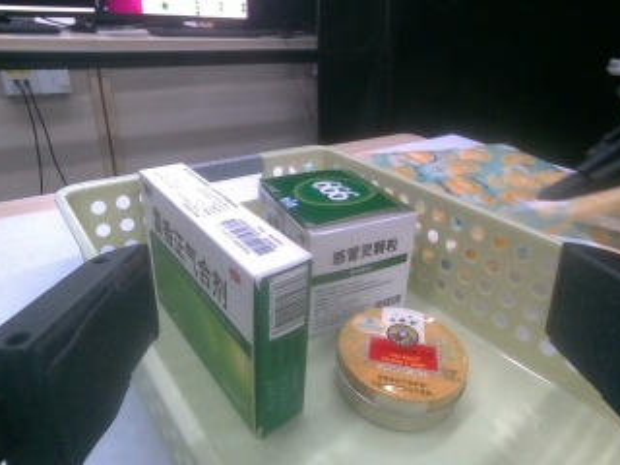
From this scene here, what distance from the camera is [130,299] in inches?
3.28

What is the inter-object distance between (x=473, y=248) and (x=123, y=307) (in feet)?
0.754

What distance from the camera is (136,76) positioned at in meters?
1.463

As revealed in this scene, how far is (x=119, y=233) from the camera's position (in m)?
0.281

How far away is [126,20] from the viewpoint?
4.844ft

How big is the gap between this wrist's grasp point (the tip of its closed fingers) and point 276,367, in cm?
9.5

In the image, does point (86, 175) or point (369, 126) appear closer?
point (86, 175)

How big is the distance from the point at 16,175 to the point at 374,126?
123.6cm

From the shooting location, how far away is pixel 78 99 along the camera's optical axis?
4.467 ft

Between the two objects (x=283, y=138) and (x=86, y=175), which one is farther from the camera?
(x=283, y=138)

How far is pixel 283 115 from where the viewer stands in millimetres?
1895

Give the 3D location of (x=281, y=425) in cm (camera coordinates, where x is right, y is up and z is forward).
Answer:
(-1.4, -9.6, 20.8)

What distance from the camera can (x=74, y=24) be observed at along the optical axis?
1338 mm

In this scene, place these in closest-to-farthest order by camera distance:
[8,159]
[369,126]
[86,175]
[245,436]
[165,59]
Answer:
[245,436]
[165,59]
[8,159]
[86,175]
[369,126]

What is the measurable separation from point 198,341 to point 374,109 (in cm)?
149.7

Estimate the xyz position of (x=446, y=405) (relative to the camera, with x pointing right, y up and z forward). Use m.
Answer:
(0.067, -0.085, 0.205)

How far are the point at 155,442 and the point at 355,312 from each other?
13.4cm

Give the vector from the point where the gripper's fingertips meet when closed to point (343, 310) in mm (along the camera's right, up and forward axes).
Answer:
(12, -42, 152)

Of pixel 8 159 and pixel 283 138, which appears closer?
pixel 8 159

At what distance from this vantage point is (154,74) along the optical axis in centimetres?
149.5

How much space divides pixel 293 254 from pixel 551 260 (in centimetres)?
14.8

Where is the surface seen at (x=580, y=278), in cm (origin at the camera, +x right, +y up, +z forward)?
(5.5, -0.9, 8.4)

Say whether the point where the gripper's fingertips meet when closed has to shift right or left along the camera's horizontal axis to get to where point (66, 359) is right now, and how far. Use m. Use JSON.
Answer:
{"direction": "left", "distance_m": 0.046}

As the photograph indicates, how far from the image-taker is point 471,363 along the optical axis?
254 millimetres

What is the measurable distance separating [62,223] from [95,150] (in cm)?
121.3

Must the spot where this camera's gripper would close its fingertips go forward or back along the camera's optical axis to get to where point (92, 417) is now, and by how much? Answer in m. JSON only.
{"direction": "back", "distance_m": 0.045}

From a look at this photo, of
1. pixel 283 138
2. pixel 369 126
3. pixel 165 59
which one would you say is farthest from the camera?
pixel 283 138
